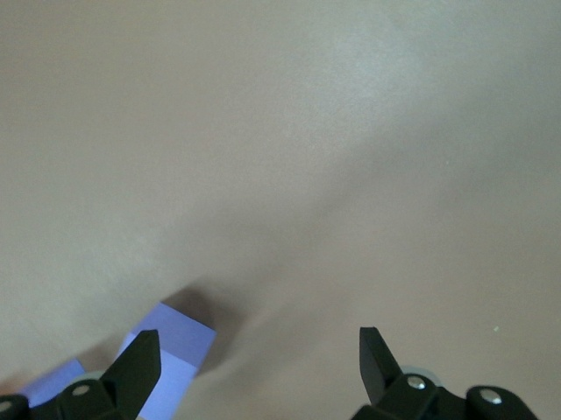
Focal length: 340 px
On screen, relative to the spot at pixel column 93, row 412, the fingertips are higher.
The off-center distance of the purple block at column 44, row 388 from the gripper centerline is 19.1 cm to the left.
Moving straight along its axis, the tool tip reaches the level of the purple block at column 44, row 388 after 11.3 cm.
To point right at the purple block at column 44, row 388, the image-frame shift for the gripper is down.
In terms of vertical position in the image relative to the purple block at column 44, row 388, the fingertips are further up.
